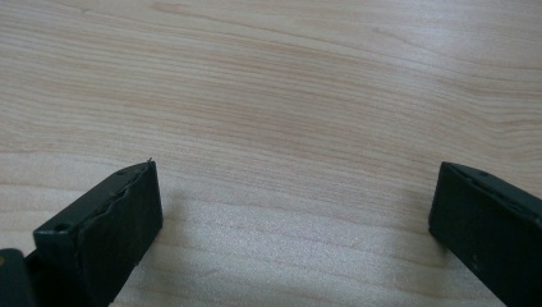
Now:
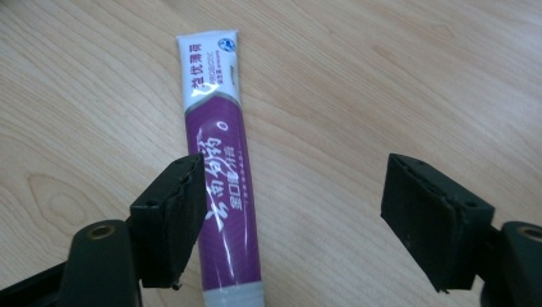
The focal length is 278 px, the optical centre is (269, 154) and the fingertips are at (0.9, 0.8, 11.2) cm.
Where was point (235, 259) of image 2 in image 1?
out of view
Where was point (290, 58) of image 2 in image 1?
[18, 68]
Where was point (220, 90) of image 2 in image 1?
out of view
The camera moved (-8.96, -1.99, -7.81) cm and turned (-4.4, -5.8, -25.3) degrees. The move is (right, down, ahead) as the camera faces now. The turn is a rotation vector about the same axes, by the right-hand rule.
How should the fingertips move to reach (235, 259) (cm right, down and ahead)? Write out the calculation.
Same point in image 1: out of view, so can't triangulate
Depth ≈ 14.3 cm
Right of the camera = (x - centre x) · depth / focal length = (235 - 269) · 14.3 / 278 = -1.7 cm
Down from the camera = (y - centre y) · depth / focal length = (259 - 154) · 14.3 / 278 = 5.4 cm
Offset = (right, down, depth) - fingertips = (-1.7, 5.4, 14.3) - (0.9, 0.8, 11.2) = (-2.6, 4.6, 3.1) cm
Between the fingers? no
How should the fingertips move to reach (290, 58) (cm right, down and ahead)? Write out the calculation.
Same point in image 1: (18, 68)
Lens distortion: small
Without the rotation = (18, 68) rotated by (4.4, 5.8, 25.3) degrees = (117, -39)
Shift in x = 117 - 290 = -173 px
Pixels from centre = 117 - 269 = -152 px
Depth = (focal length · move right - pixels from centre · move ahead) / shift = (278 · (-8.96) - (-152) · (-7.81)) / (-173) = (-2490.88 - 1187.12) / (-173) = -3678 / (-173) = 21.3 cm
Right of the camera = (x - centre x) · depth / focal length = (290 - 269) · 21.3 / 278 = 1.6 cm
Down from the camera = (y - centre y) · depth / focal length = (58 - 154) · 21.3 / 278 = -7.4 cm
Offset = (right, down, depth) - fingertips = (1.6, -7.4, 21.3) - (0.9, 0.8, 11.2) = (0.7, -8.2, 10.1) cm
Between the fingers? no
